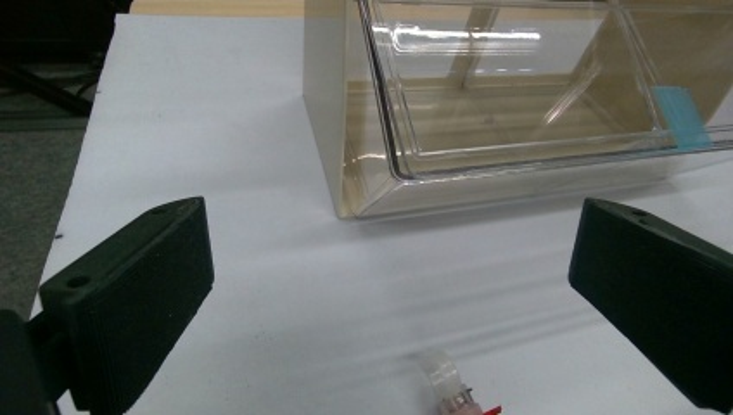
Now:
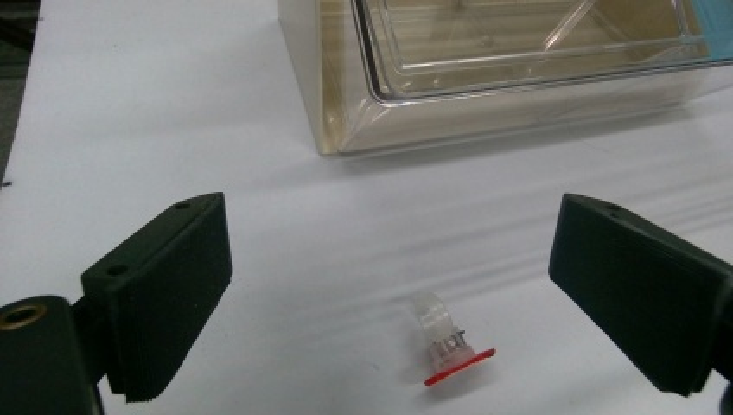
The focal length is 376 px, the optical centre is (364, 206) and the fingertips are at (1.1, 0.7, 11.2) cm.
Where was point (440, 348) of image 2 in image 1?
[449, 404]
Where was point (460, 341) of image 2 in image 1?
[468, 398]
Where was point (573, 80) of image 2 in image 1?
[564, 162]
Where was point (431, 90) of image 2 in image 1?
[442, 172]
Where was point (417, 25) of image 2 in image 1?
[425, 102]
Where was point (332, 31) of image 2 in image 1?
[356, 108]
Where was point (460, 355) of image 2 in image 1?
[468, 412]
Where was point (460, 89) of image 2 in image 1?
[467, 170]
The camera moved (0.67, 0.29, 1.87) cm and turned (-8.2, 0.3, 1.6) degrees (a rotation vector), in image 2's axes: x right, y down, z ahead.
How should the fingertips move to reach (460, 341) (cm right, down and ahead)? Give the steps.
Same point in image 1: (468, 398)
Lens distortion: small, but there's too little parallax to triangulate reliably
Depth by eye: about 14.5 cm
Right of the camera = (x - centre x) * depth / focal length = (460 - 364) * 14.5 / 376 = 3.7 cm
Down from the camera = (y - centre y) * depth / focal length = (341 - 206) * 14.5 / 376 = 5.2 cm
From the fingertips = (right, down, depth) - fingertips = (3.7, 5.2, 14.5) - (1.1, 0.7, 11.2) = (2.6, 4.5, 3.3) cm
Between the fingers? no
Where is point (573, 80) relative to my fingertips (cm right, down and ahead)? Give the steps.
Same point in image 1: (564, 162)
Lens distortion: small
Without the rotation = (564, 162) rotated by (8.2, -0.3, -1.6) degrees = (565, 101)
Parallax in y = 101 - 80 = 21 px
Pixels from centre = 101 - 206 = -105 px
Depth = (focal length * move down - pixels from centre * move ahead) / parallax = (376 * 0.29 - (-105) * 1.87) / 21 = (109.04 - (-196.35)) / 21 = 305.39 / 21 = 14.5 cm
Right of the camera = (x - centre x) * depth / focal length = (573 - 364) * 14.5 / 376 = 8.1 cm
Down from the camera = (y - centre y) * depth / focal length = (80 - 206) * 14.5 / 376 = -4.9 cm
From the fingertips = (right, down, depth) - fingertips = (8.1, -4.9, 14.5) - (1.1, 0.7, 11.2) = (7.0, -5.6, 3.3) cm
Between the fingers? no
